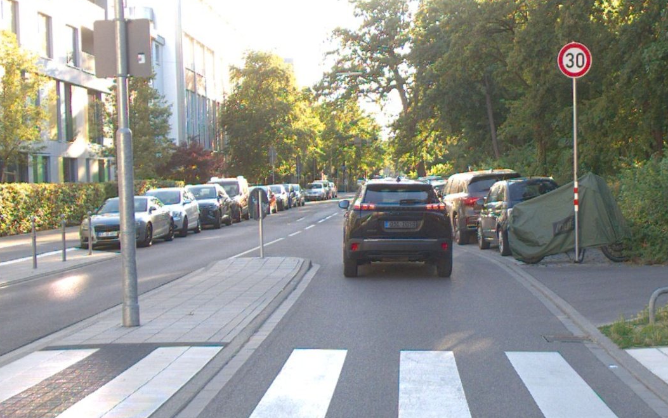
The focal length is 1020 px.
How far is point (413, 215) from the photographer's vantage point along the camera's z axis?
620 inches

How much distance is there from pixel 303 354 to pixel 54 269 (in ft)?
47.0

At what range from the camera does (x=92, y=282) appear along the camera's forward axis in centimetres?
1845

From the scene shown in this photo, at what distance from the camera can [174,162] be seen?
6981 cm

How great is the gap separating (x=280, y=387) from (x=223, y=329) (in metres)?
3.02

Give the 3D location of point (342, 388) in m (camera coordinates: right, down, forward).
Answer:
(0.08, 1.32, 7.99)

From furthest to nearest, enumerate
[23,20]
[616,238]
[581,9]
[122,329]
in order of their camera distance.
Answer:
[23,20] > [581,9] > [616,238] > [122,329]

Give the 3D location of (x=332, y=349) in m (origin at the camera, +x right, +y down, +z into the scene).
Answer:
(-0.01, 1.25, 9.69)

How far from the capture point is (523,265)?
1817 cm

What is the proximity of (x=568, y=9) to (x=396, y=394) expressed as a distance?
60.3 feet

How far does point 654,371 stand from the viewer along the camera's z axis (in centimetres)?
839

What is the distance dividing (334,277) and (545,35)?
1184 cm

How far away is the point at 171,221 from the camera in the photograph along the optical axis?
31684 millimetres

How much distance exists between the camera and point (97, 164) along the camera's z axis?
197ft

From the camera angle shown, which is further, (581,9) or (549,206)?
(581,9)

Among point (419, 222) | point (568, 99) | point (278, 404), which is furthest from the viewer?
point (568, 99)

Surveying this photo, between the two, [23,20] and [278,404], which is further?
[23,20]

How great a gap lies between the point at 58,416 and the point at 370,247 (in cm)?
905

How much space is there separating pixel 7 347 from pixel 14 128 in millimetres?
30467

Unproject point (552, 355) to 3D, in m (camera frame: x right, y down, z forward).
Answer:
(2.01, 1.29, 9.33)

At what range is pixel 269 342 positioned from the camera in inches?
399

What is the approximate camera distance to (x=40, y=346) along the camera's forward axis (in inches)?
416
